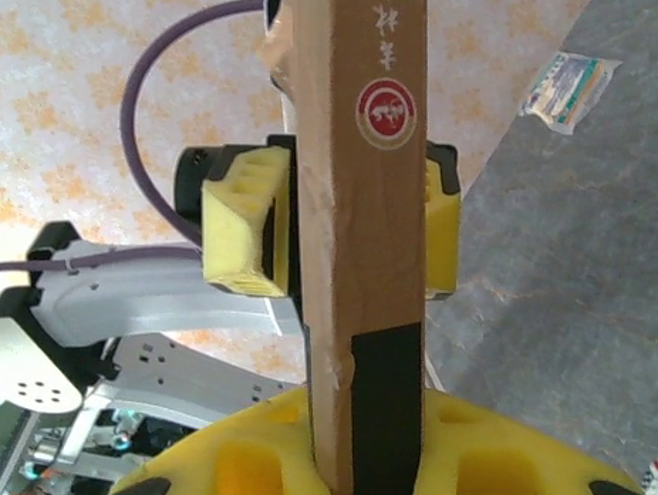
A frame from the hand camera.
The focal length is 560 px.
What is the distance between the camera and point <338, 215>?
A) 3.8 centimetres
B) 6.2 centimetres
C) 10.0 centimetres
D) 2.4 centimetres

B) 6.2 centimetres

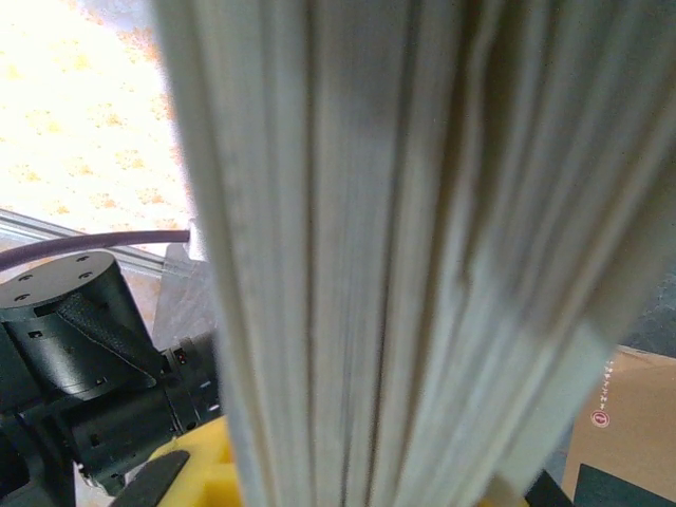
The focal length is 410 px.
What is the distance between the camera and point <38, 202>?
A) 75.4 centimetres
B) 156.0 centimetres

A) 75.4 centimetres

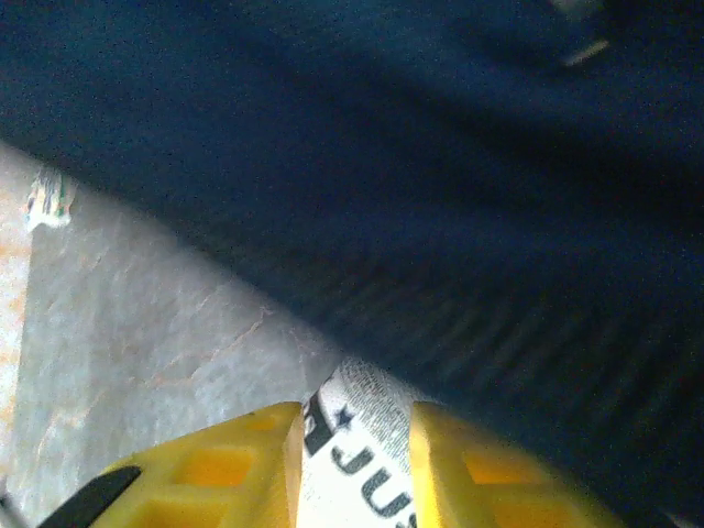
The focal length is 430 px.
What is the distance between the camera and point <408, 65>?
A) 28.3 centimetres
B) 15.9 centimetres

B) 15.9 centimetres

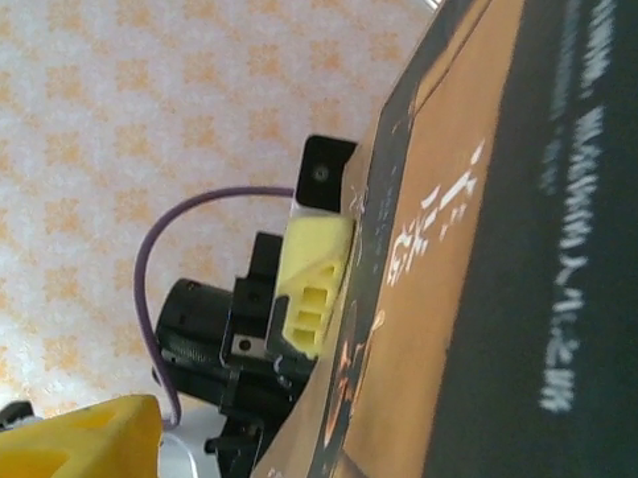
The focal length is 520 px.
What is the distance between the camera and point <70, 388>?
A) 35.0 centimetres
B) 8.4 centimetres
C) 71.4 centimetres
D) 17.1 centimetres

C) 71.4 centimetres

